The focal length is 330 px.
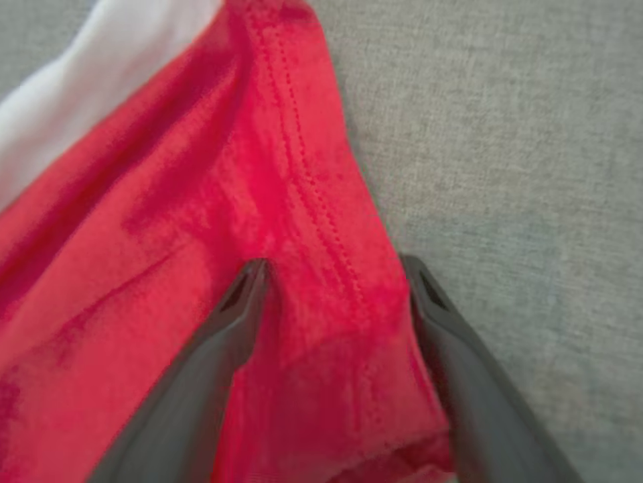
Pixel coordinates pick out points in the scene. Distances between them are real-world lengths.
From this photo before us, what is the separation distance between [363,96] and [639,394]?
0.099 metres

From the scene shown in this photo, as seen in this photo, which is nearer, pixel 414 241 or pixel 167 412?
pixel 167 412

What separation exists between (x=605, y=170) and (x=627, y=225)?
1.4 cm

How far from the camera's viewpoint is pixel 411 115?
0.288ft

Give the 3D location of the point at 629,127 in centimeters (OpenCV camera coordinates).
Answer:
(7.5, -2.8, 7.8)

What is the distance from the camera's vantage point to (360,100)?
0.300 feet

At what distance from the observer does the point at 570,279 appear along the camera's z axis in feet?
0.257

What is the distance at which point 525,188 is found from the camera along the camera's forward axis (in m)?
0.081

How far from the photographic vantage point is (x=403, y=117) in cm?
8.8

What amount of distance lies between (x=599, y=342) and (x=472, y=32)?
0.084m

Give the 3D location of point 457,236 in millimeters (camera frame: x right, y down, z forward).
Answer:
(34, -1, 84)

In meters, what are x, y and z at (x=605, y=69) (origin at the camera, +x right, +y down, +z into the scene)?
(0.071, -0.043, 0.081)

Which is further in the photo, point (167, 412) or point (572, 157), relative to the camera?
point (572, 157)

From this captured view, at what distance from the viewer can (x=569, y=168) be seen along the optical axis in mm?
80

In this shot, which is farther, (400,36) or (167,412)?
(400,36)

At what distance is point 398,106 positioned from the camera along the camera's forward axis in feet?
0.291

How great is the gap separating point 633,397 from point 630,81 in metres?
0.076

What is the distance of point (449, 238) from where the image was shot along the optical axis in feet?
0.276

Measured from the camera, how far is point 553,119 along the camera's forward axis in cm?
8.2
